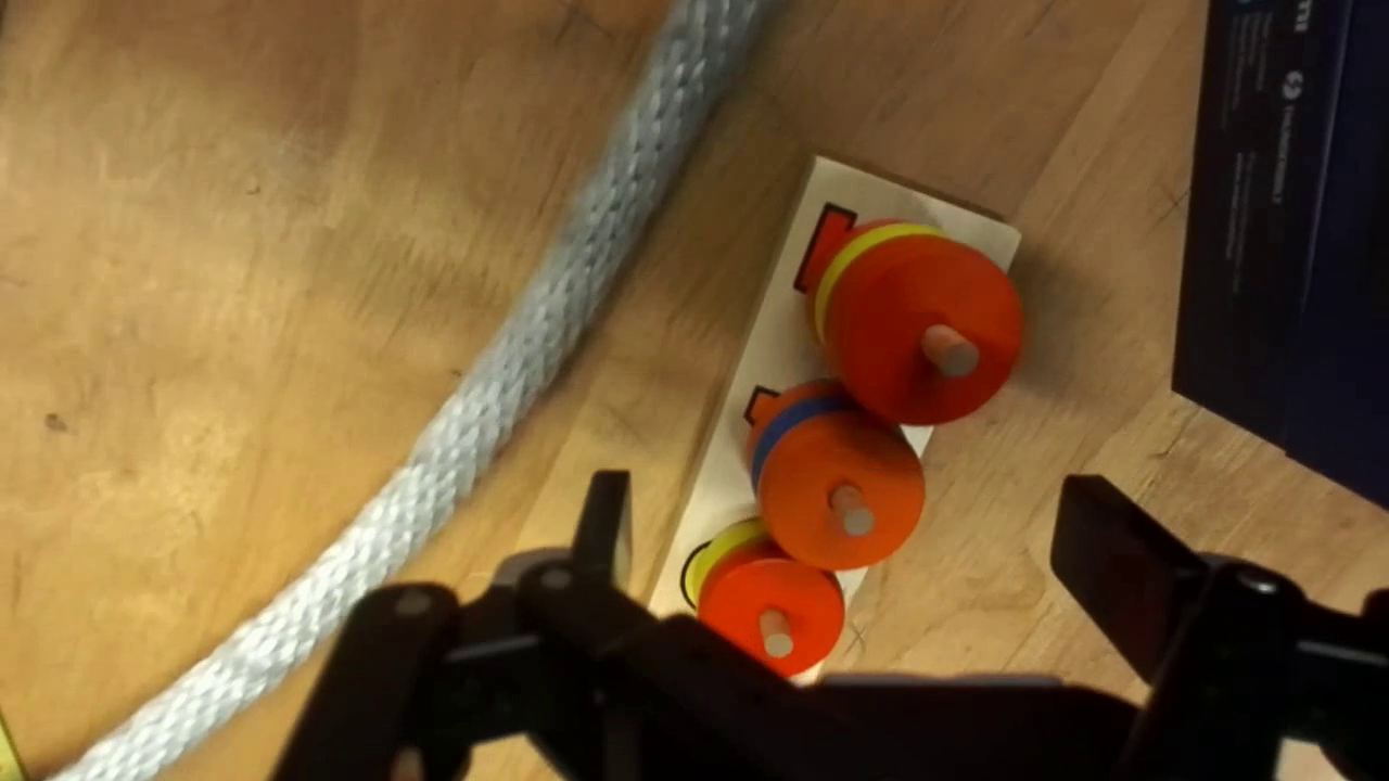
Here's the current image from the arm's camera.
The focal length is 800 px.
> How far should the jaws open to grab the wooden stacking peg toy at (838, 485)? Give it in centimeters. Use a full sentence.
The real width of the wooden stacking peg toy at (838, 485) is roughly 3.7 cm.
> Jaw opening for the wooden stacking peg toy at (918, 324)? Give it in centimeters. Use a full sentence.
The breadth of the wooden stacking peg toy at (918, 324) is about 3.7 cm.
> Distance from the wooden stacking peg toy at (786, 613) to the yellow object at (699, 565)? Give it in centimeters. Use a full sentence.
The actual distance between the yellow object at (699, 565) and the wooden stacking peg toy at (786, 613) is close to 2.8 cm.
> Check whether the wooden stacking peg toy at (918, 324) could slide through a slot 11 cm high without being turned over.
yep
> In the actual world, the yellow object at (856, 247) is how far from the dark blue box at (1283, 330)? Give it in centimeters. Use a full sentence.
The distance from the yellow object at (856, 247) to the dark blue box at (1283, 330) is 9.5 cm.
